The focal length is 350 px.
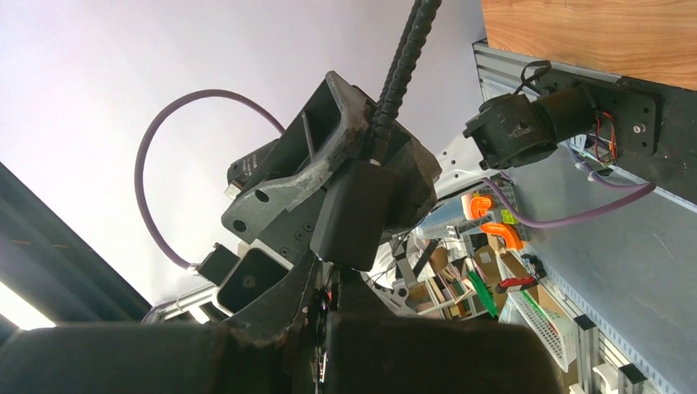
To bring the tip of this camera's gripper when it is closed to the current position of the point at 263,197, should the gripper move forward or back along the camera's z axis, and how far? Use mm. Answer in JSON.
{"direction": "forward", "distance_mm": 28}

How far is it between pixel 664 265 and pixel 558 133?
230mm

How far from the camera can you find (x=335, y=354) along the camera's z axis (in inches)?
1.27

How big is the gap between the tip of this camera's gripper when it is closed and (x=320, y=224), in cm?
4.1

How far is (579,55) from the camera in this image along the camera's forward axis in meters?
0.44

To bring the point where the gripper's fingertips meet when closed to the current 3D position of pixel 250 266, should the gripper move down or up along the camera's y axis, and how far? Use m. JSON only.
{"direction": "down", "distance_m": 0.026}

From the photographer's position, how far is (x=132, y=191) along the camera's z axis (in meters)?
0.76

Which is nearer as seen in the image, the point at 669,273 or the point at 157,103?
the point at 669,273

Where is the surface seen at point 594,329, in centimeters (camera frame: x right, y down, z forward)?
(50.3, 27.1, 70.3)

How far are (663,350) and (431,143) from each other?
1.713 feet

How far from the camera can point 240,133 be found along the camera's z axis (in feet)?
2.37

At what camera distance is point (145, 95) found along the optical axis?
661mm

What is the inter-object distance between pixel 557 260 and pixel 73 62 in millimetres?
1017

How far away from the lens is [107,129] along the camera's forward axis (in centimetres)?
68.3

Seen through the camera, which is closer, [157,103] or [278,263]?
[278,263]

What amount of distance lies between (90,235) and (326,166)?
905 millimetres

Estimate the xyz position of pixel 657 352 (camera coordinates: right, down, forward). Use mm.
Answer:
(478, 242, 536)

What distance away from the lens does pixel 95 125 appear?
2.218 feet

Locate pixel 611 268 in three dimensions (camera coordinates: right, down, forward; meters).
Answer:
(0.432, 0.118, 0.565)

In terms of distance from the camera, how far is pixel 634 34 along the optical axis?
0.36 meters

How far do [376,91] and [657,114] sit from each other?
46.1 cm

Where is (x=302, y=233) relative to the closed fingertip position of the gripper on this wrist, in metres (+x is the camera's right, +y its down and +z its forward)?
(-0.019, 0.005, 0.058)

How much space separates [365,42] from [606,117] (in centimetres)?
42.0

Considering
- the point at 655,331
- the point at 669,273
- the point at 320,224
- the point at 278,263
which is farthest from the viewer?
the point at 655,331

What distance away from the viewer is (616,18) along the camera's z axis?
1.215ft

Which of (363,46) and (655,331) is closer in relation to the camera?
(655,331)

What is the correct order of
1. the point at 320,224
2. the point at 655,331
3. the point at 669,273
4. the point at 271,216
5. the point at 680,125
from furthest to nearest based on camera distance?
the point at 655,331 → the point at 669,273 → the point at 680,125 → the point at 271,216 → the point at 320,224
